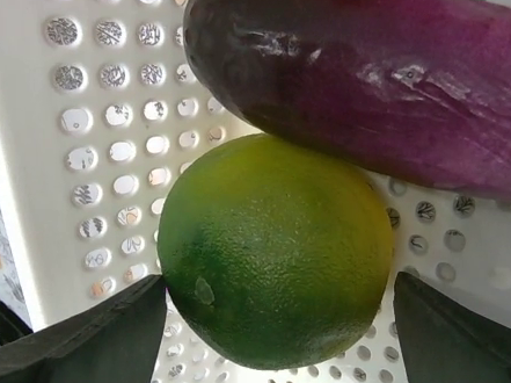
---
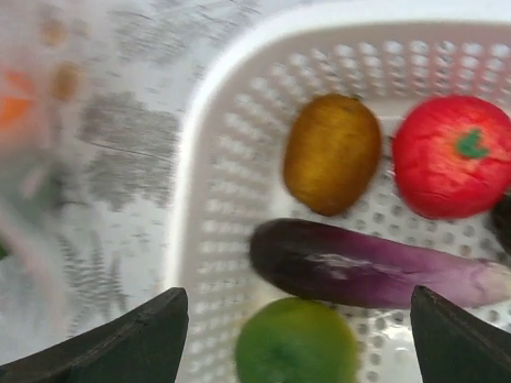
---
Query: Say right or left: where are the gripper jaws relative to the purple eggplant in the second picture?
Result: left
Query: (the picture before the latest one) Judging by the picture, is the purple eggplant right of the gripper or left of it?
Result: right
